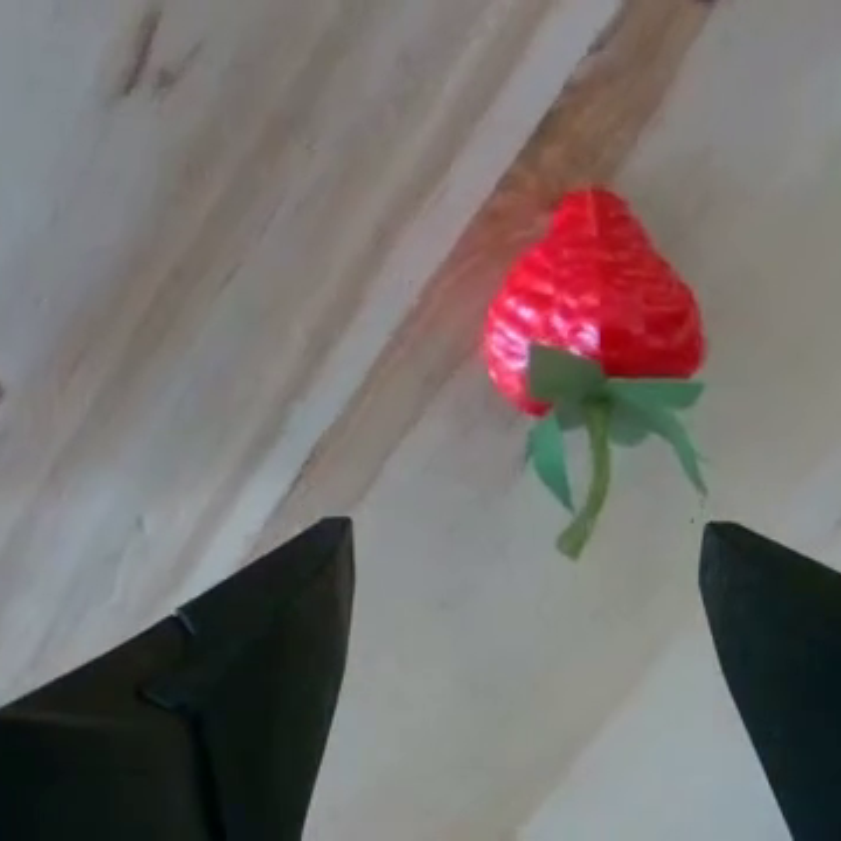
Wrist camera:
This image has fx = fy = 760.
**Question:** Lateral shift needed to align the end effector with the red strawberry located at (594, 339)?
**Answer:** right by 0.008 m

**Question:** From the wrist camera's point of view, how high or low is the red strawberry located at (594, 339) relative to the gripper's aim?
**Answer:** up by 0.032 m

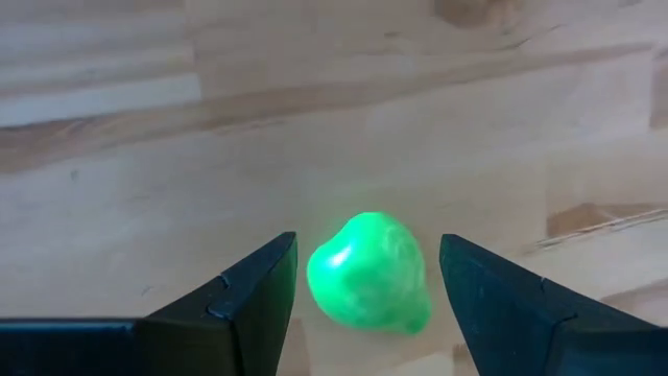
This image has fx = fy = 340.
**Question:** From the wrist camera's point of view, how high or low is the green fruit relative to the gripper's aim?
**Answer:** down by 0.015 m

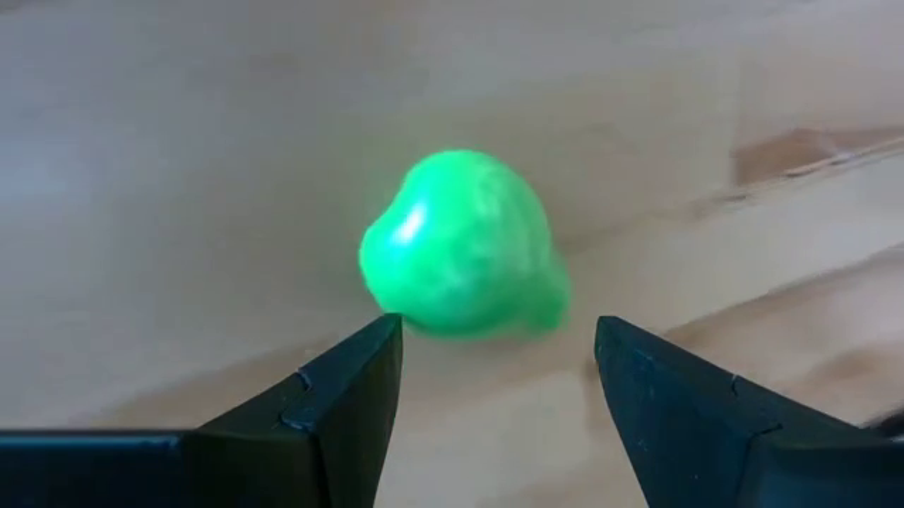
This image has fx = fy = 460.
**Question:** From the wrist camera's point of view, how high or low is the green fruit relative to the gripper's aim?
**Answer:** up by 0.018 m

